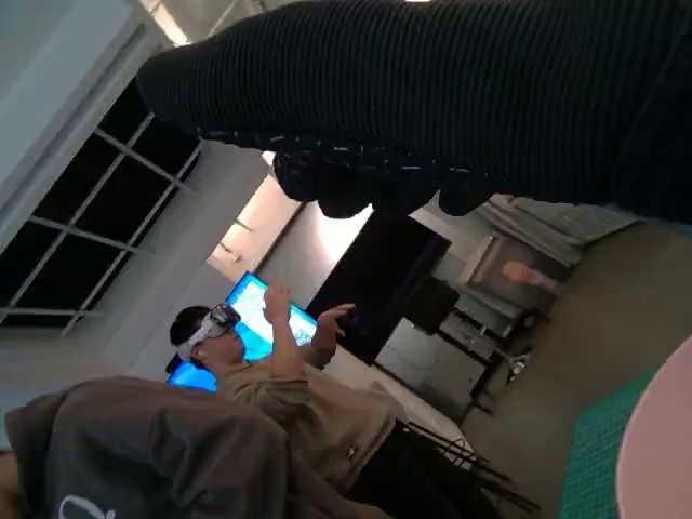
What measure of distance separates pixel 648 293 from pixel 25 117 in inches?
113.92

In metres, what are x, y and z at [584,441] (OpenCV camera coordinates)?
(0.252, 0.193, 0.455)

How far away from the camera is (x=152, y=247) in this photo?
3361mm

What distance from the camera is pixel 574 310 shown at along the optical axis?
284.8 cm

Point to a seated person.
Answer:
(293,378)

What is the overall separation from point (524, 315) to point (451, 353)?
0.649 meters

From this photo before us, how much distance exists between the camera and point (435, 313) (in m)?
3.119

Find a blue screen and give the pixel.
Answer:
[254,308]

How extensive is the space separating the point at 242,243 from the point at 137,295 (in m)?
0.970

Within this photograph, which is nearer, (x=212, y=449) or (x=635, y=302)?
(x=212, y=449)

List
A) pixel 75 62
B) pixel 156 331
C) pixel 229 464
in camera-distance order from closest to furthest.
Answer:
pixel 229 464, pixel 75 62, pixel 156 331

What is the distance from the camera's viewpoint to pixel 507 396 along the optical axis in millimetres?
3036

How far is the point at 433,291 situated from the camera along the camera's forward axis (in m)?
3.139

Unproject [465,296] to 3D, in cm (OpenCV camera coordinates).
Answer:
(100.0, 32.3, 360.8)

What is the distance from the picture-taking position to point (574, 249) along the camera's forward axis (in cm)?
337.3

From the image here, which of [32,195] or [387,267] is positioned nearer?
[32,195]

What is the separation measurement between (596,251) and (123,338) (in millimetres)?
3561

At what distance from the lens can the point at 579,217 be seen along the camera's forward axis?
122.15 inches

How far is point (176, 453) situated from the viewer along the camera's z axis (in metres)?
0.460
